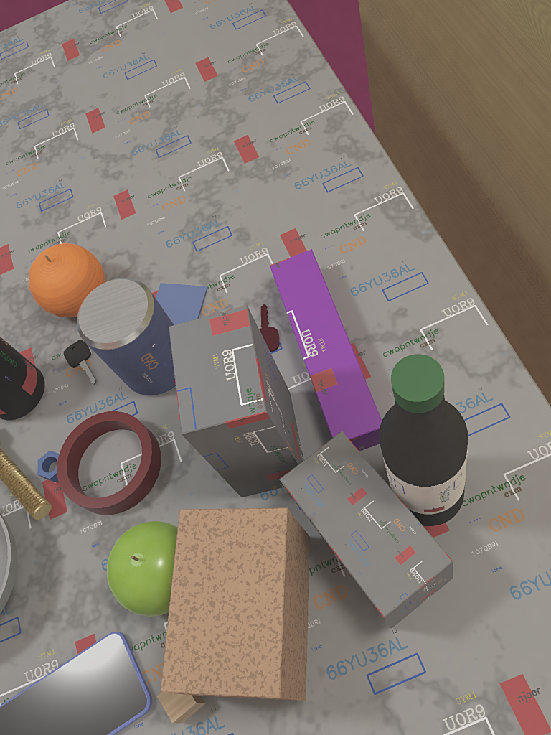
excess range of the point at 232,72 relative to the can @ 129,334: 282 mm
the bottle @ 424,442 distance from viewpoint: 441 mm
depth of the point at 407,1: 1006 mm
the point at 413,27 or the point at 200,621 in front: The point at 200,621
